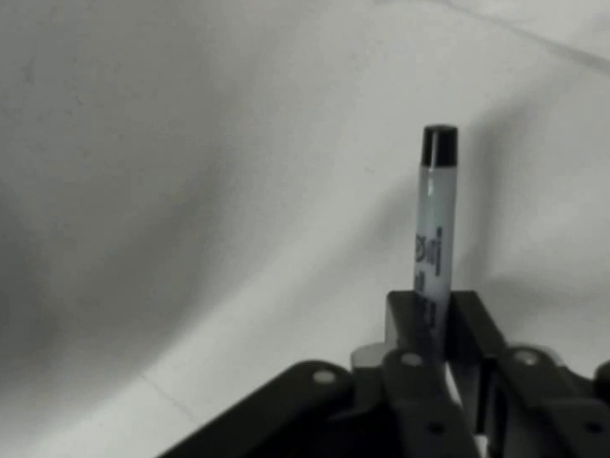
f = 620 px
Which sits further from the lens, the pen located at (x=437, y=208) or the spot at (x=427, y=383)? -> pen located at (x=437, y=208)
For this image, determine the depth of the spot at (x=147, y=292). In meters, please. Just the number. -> 0.187
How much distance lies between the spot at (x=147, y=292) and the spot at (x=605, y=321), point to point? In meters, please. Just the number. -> 0.141
